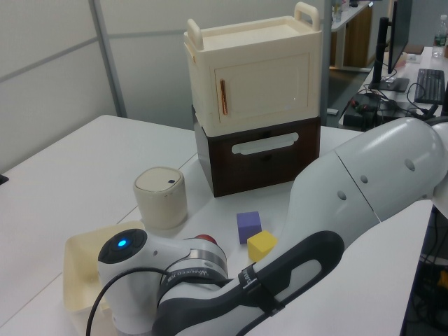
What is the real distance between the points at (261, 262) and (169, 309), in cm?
12.5
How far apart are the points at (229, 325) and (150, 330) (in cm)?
16.1
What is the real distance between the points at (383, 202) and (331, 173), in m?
0.07
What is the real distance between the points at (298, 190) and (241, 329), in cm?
17.9
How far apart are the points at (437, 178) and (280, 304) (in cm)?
23.4
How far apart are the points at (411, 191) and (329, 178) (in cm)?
9.3
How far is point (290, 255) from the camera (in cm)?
48.4
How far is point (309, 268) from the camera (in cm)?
48.9
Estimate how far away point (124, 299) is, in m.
0.57
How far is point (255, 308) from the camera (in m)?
0.49
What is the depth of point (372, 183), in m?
0.49
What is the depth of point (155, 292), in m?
0.58
